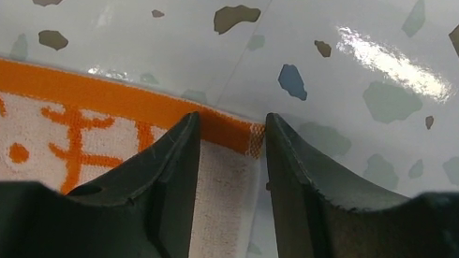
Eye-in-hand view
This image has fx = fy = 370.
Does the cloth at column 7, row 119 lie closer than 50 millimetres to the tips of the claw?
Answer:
no
